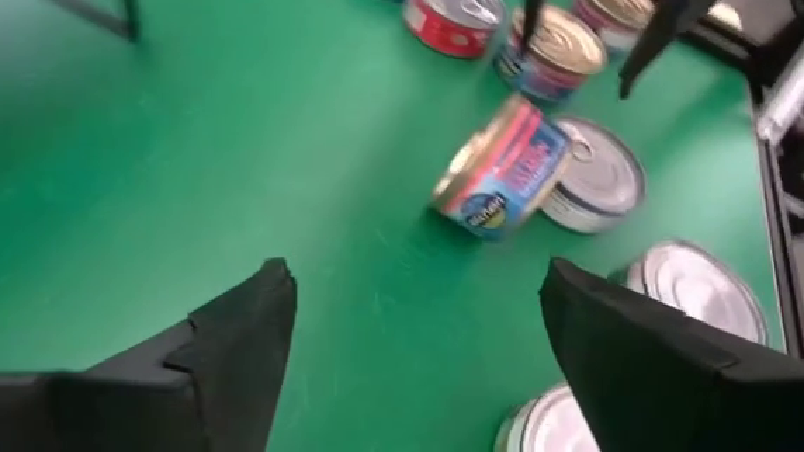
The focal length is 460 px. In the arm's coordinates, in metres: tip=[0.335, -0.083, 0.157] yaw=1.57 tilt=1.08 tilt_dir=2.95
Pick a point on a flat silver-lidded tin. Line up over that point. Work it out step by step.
Flat silver-lidded tin: pixel (598, 184)
Going straight down, the gripper lands at: (295, 426)
Gap right in the image ≈ 0.179 m
Gap up in the image ≈ 0.155 m
Image right, in the arm's axes = (cos(yaw), sin(yaw)) = (cos(1.57), sin(1.57)) = (0.001, 1.000)
Image up, in the arm's axes = (-sin(yaw), cos(yaw)) = (-1.000, 0.001)
Move = gap right · image right + gap up · image up = 0.179 · (0.001, 1.000) + 0.155 · (-1.000, 0.001) = (-0.155, 0.179) m
New position = tip + move = (0.335, -0.083) + (-0.155, 0.179) = (0.180, 0.096) m
Length of the move = √((-0.155)² + 0.179²) = 0.237 m
Lined up to begin with (within 0.02 m)? 0.237 ≥ 0.02, so no
